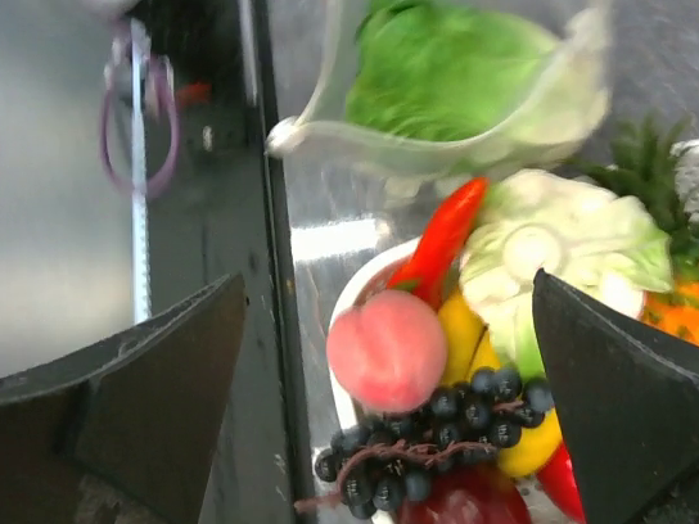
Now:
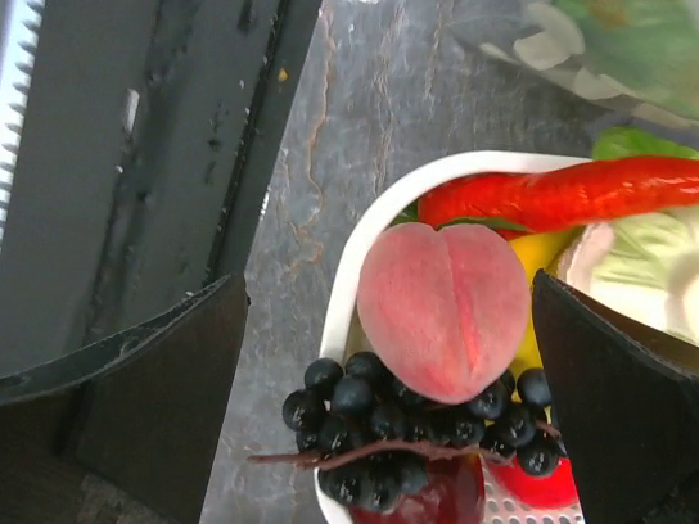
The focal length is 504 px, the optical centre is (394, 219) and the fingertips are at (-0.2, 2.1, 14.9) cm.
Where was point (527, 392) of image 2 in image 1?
[474, 384]
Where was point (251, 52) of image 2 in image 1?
[262, 281]
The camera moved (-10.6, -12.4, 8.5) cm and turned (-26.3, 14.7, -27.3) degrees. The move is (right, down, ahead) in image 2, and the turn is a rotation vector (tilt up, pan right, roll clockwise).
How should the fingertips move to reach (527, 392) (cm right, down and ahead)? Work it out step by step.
Match in image 1: (474, 384)
Lens distortion: small
Corrected for the turn = (474, 384) rotated by (26.3, -14.7, 27.3) degrees = (318, 141)
Shift in y = 141 − 392 = -251 px
Pixels from centre = 141 − 219 = -78 px
Depth = (focal length × move down − pixels from centre × move ahead) ÷ shift = (504 × (-12.4) − (-78) × 8.5) ÷ (-251) = (-6249.6 − (-663)) ÷ (-251) = -5586.6 ÷ (-251) = 22.3 cm
Right of the camera = (x − centre x) × depth ÷ focal length = (527 − 394) × 22.3 ÷ 504 = 5.9 cm
Down from the camera = (y − centre y) × depth ÷ focal length = (392 − 219) × 22.3 ÷ 504 = 7.7 cm
From the fingertips = (right, down, depth) − fingertips = (5.9, 7.7, 22.3) − (-0.2, 2.1, 14.9) = (6.1, 5.6, 7.4) cm
Between the fingers? no
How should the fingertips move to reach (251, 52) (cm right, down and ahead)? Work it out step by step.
Match in image 1: (262, 281)
Lens distortion: small
Corrected for the turn = (262, 281) rotated by (26.3, -14.7, 27.3) degrees = (139, -77)
Shift in y = -77 − 52 = -129 px
Pixels from centre = -77 − 219 = -296 px
Depth = (focal length × move down − pixels from centre × move ahead) ÷ shift = (504 × (-12.4) − (-296) × 8.5) ÷ (-129) = (-6249.6 − (-2516)) ÷ (-129) = -3733.6 ÷ (-129) = 28.9 cm
Right of the camera ≈ -8.3 cm
Down from the camera ≈ -9.7 cm
From the fingertips = (right, down, depth) − fingertips = (-8.3, -9.7, 28.9) − (-0.2, 2.1, 14.9) = (-8.1, -11.8, 14.0) cm
Between the fingers? no
